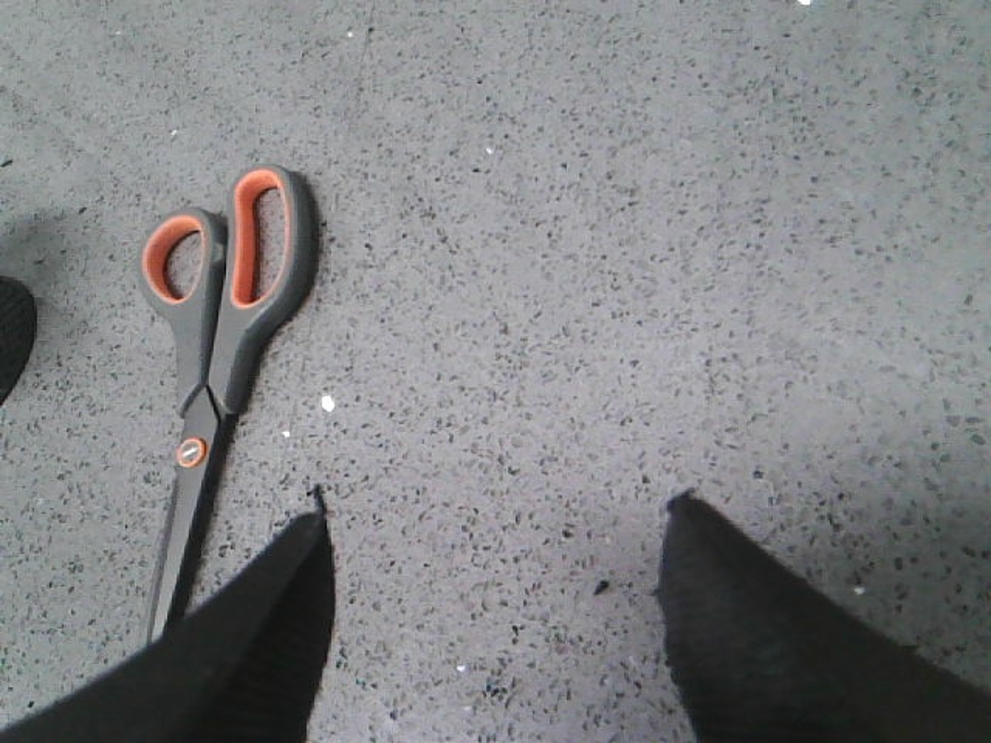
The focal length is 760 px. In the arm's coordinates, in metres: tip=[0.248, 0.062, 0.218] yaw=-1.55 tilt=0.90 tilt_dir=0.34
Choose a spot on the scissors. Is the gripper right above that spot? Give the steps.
Scissors: at (222, 324)
Going straight down, the gripper lands at: (650, 636)
Gap right in the image ≈ -0.144 m
Gap up in the image ≈ 0.119 m
Image right, in the arm's axes = (cos(yaw), sin(yaw)) = (cos(-1.55), sin(-1.55)) = (0.021, -1.000)
Image up, in the arm's axes = (-sin(yaw), cos(yaw)) = (1.000, 0.021)
Move = gap right × image right + gap up × image up = -0.144 × (0.021, -1.000) + 0.119 × (1.000, 0.021) = (0.116, 0.146) m
New position = tip + move = (0.248, 0.062) + (0.116, 0.146) = (0.364, 0.208) m
Length of the move = √(0.116² + 0.146²) = 0.186 m
Lined up (within 0.02 m)? 0.186 ≥ 0.02, so no
